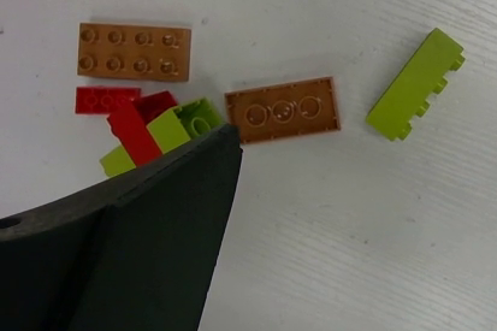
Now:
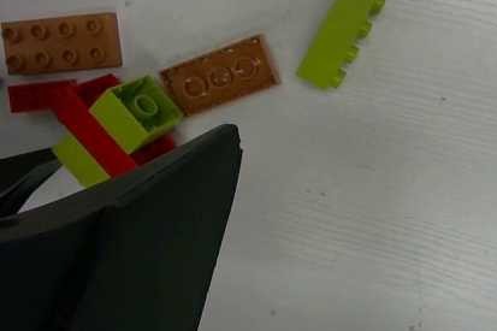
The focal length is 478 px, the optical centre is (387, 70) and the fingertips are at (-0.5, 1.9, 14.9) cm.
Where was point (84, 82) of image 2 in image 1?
[148, 94]
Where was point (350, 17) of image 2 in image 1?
[428, 72]
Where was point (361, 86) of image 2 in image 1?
[422, 139]
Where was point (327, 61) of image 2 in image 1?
[398, 113]
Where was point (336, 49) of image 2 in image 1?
[408, 102]
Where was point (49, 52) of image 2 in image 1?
[122, 58]
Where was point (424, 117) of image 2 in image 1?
[479, 179]
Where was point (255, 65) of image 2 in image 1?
[320, 105]
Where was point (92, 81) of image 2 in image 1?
[155, 94]
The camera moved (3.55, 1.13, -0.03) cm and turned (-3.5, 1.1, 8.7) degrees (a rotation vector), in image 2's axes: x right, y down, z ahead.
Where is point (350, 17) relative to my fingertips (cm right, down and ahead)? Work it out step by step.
In image 1: (428, 72)
Lens distortion: small
Without the rotation = (428, 72) rotated by (3.5, -1.1, -8.7) degrees = (416, 37)
Parallax in x = 416 − 350 = 66 px
Pixels from centre = 416 − 387 = 29 px
Depth = (focal length × move right − pixels from centre × move ahead) / parallax = (478 × 3.55 − 29 × (-0.03)) / 66 = (1696.9 − (-0.87)) / 66 = 1697.77 / 66 = 25.7 cm
Right of the camera = (x − centre x) × depth / focal length = (350 − 387) × 25.7 / 478 = -2.0 cm
Down from the camera = (y − centre y) × depth / focal length = (17 − 70) × 25.7 / 478 = -2.8 cm
From the fingertips = (right, down, depth) − fingertips = (-2.0, -2.8, 25.7) − (-0.5, 1.9, 14.9) = (-1.5, -4.7, 10.8) cm
Would closing now pinch that exact spot? no
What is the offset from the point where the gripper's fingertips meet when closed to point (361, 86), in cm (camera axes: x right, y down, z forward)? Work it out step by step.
In image 1: (422, 139)
Lens distortion: small
Without the rotation = (422, 139) rotated by (3.5, -1.1, -8.7) degrees = (420, 104)
Parallax in x = 420 − 361 = 59 px
Pixels from centre = 420 − 387 = 33 px
Depth = (focal length × move right − pixels from centre × move ahead) / parallax = (478 × 3.55 − 33 × (-0.03)) / 59 = (1696.9 − (-0.99)) / 59 = 1697.89 / 59 = 28.8 cm
Right of the camera = (x − centre x) × depth / focal length = (361 − 387) × 28.8 / 478 = -1.6 cm
Down from the camera = (y − centre y) × depth / focal length = (86 − 70) × 28.8 / 478 = 1.0 cm
From the fingertips = (right, down, depth) − fingertips = (-1.6, 1.0, 28.8) − (-0.5, 1.9, 14.9) = (-1.1, -0.9, 13.9) cm
Would closing now pinch that exact spot? no
